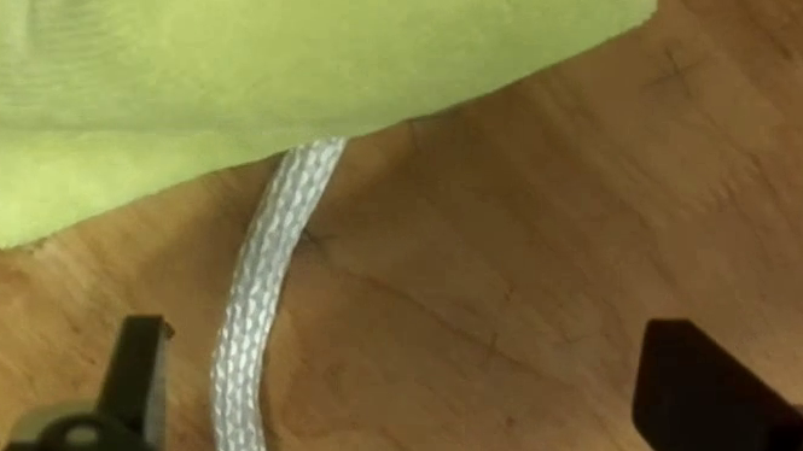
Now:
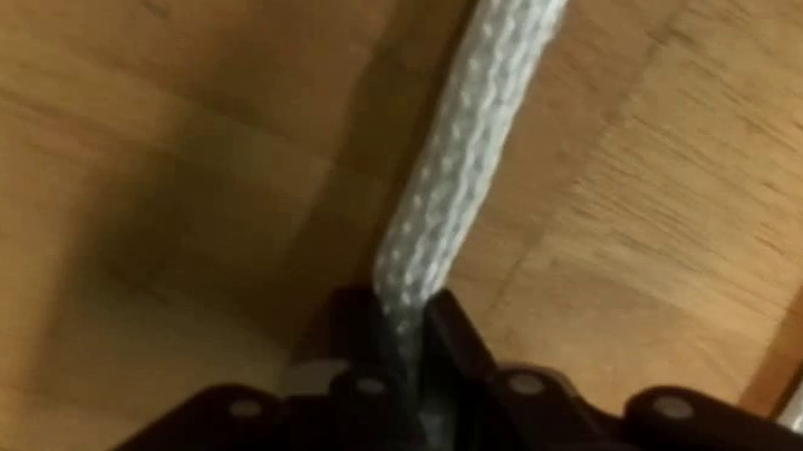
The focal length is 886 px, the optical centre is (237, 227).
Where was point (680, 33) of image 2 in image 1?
out of view
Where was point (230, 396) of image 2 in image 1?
on the gripper
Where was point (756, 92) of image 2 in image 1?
out of view
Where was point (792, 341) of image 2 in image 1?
out of view
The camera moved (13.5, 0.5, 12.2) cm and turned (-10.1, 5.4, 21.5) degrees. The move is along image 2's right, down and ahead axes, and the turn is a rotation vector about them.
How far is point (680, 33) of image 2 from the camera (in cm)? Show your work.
Same point in image 1: out of view, so can't triangulate
Depth ≈ 15.9 cm
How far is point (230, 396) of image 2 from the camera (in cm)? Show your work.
Same point in image 1: it moves with the camera, so can't triangulate
Depth ≈ 12.0 cm
